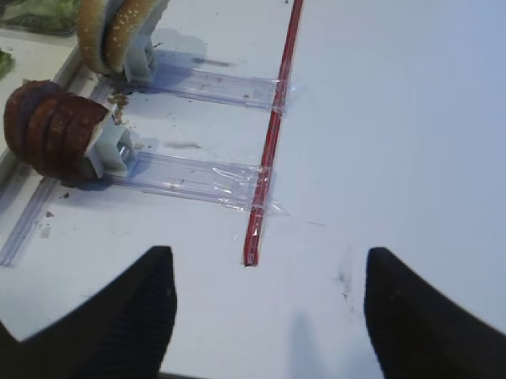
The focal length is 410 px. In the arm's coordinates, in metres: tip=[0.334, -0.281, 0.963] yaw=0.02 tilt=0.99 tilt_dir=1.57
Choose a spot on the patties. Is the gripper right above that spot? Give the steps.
Patties: at (54, 131)
Spot straight below the gripper: (260, 374)
Error right in the image ≈ -0.144 m
Error up in the image ≈ 0.142 m
Image right, in the arm's axes = (cos(yaw), sin(yaw)) = (cos(0.02), sin(0.02)) = (1.000, 0.020)
Image up, in the arm's axes = (-sin(yaw), cos(yaw)) = (-0.020, 1.000)
Move = error right · image right + error up · image up = -0.144 · (1.000, 0.020) + 0.142 · (-0.020, 1.000) = (-0.147, 0.139) m
Target = tip + move = (0.334, -0.281) + (-0.147, 0.139) = (0.187, -0.142) m
Length of the move = √((-0.147)² + 0.139²) = 0.202 m
Lined up (within 0.02 m)? 0.202 ≥ 0.02, so no
